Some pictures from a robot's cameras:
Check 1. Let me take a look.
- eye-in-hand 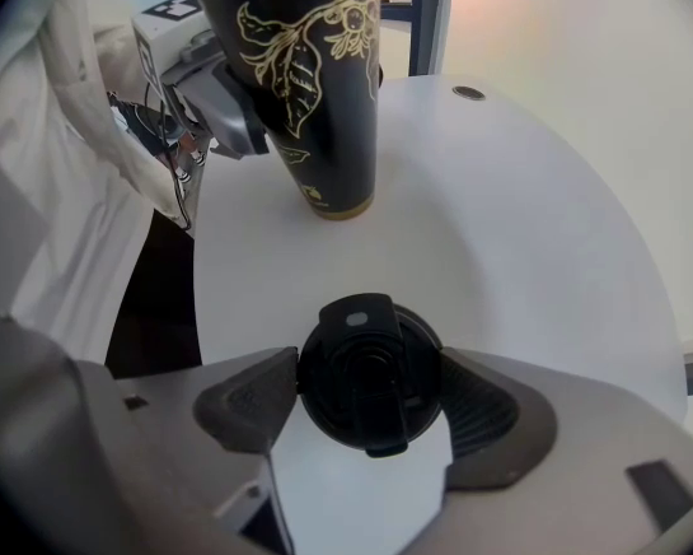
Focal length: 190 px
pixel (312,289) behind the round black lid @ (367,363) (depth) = 8.8 centimeters
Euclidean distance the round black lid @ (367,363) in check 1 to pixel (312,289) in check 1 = 10.0 centimeters
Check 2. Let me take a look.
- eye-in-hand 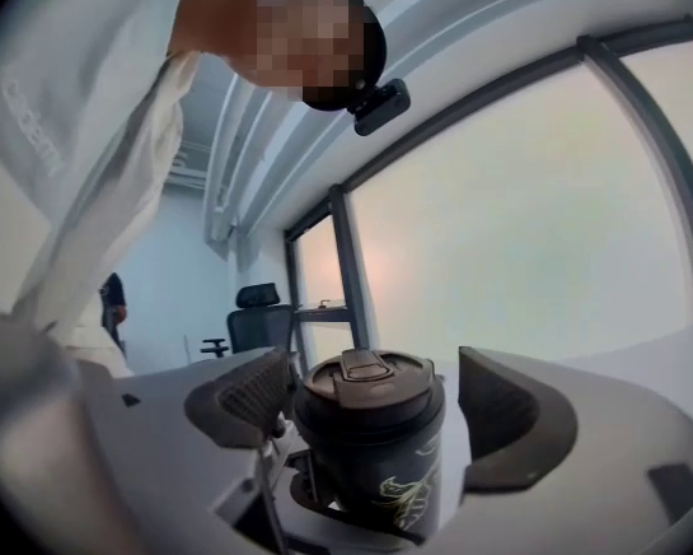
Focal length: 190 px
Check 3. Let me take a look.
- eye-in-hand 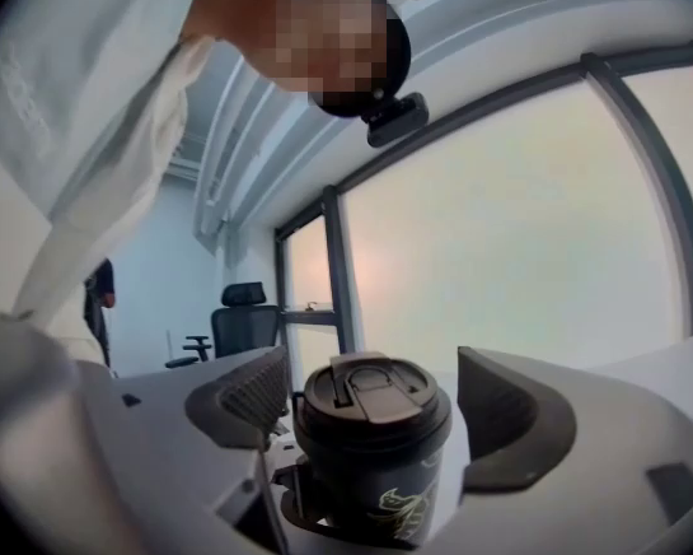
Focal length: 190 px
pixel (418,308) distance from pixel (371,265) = 36.7 centimeters
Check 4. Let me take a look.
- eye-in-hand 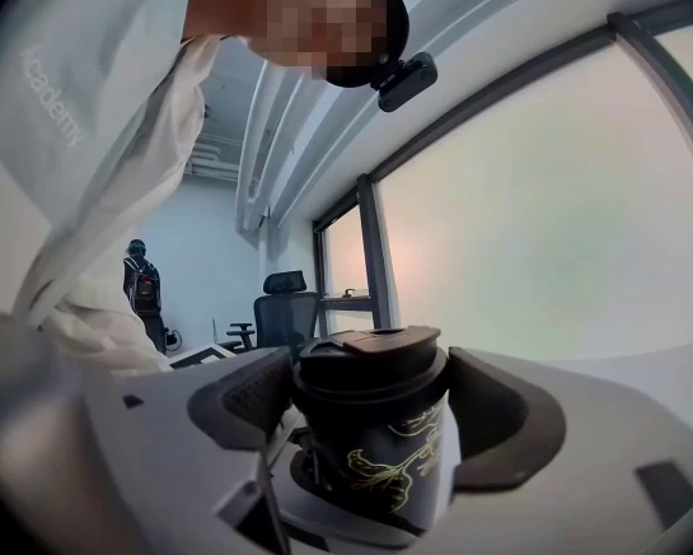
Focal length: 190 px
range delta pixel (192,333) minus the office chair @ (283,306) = 62.2 centimeters
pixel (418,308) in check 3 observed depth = 89.1 centimeters
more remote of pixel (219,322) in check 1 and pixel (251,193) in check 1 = pixel (251,193) in check 1
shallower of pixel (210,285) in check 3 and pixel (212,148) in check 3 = pixel (212,148) in check 3
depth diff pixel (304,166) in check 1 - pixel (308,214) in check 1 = -7.1 centimeters
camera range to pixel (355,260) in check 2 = 123.5 centimeters
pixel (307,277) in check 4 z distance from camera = 193.1 centimeters
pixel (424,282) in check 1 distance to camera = 15.5 centimeters
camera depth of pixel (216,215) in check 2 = 180.2 centimeters
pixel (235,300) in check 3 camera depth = 132.3 centimeters
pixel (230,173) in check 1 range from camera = 22.7 centimeters
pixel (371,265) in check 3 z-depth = 110.6 centimeters
